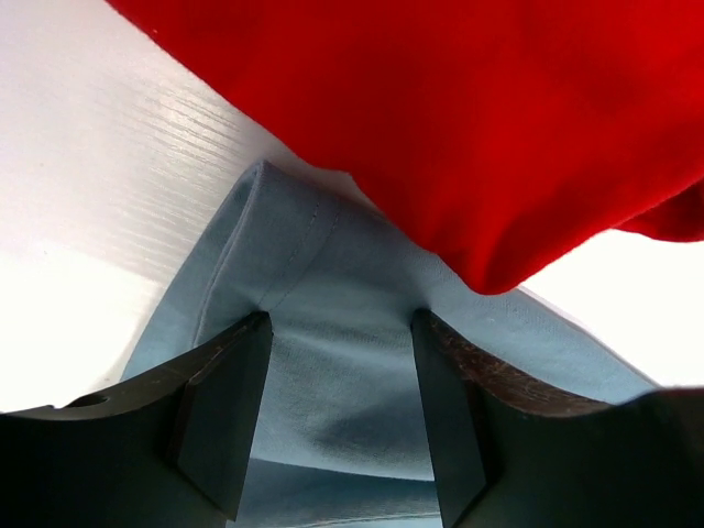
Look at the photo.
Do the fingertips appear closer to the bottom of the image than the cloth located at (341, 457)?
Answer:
No.
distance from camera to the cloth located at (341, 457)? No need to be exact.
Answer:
18 cm.
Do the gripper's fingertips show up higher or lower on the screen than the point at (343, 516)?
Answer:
Higher.
